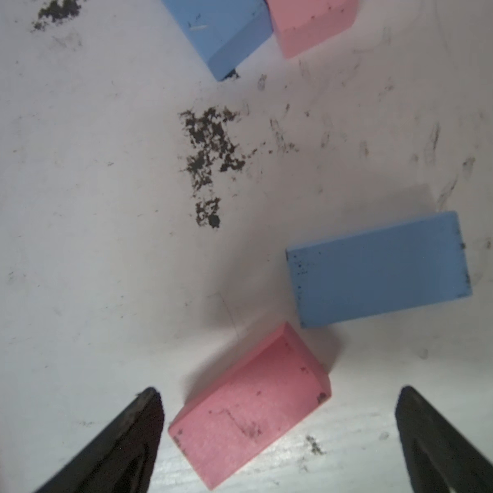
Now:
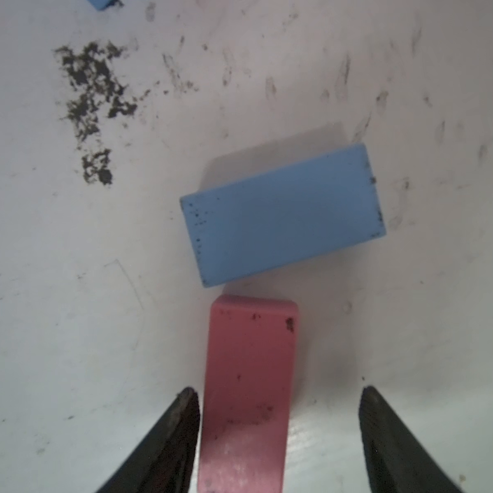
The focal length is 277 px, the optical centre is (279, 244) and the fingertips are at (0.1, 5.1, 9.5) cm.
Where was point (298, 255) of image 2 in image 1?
[389, 307]
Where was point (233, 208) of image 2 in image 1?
[332, 262]
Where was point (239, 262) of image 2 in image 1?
[335, 309]
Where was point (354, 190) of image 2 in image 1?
[443, 255]
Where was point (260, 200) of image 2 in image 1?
[357, 257]
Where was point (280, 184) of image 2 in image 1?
[376, 244]
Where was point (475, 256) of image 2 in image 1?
out of view
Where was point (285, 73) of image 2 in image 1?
[378, 138]
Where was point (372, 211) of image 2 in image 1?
[460, 274]
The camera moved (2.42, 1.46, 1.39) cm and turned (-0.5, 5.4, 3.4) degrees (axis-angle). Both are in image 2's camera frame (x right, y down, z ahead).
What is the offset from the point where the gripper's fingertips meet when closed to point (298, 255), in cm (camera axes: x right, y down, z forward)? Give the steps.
Same point in image 1: (389, 307)
Lens distortion: small
Corrected for the turn = (389, 307) rotated by (0.5, -5.4, -3.4) degrees = (363, 297)
Disparity in x = 363 - 298 = 65 px
Pixels from centre = 363 - 279 = 84 px
Depth = (focal length * move right - pixels from centre * move ahead) / disparity = (277 * 2.42 - 84 * 1.39) / 65 = (670.34 - 116.76) / 65 = 553.58 / 65 = 8.5 cm
Right of the camera = (x - centre x) * depth / focal length = (298 - 279) * 8.5 / 277 = 0.6 cm
Down from the camera = (y - centre y) * depth / focal length = (255 - 244) * 8.5 / 277 = 0.3 cm
Offset = (right, down, depth) - fingertips = (0.6, 0.3, 8.5) - (0.1, 5.1, 9.5) = (0.5, -4.8, -1.0) cm
Between the fingers? no
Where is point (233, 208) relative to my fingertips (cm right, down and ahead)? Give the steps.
Same point in image 1: (332, 262)
Lens distortion: small
Corrected for the turn = (332, 262) rotated by (0.5, -5.4, -3.4) degrees = (306, 257)
Disparity in x = 306 - 233 = 73 px
Pixels from centre = 306 - 279 = 27 px
Depth = (focal length * move right - pixels from centre * move ahead) / disparity = (277 * 2.42 - 27 * 1.39) / 73 = (670.34 - 37.53) / 73 = 632.81 / 73 = 8.7 cm
Right of the camera = (x - centre x) * depth / focal length = (233 - 279) * 8.7 / 277 = -1.4 cm
Down from the camera = (y - centre y) * depth / focal length = (208 - 244) * 8.7 / 277 = -1.1 cm
Offset = (right, down, depth) - fingertips = (-1.4, -1.1, 8.7) - (0.1, 5.1, 9.5) = (-1.5, -6.2, -0.8) cm
Between the fingers? no
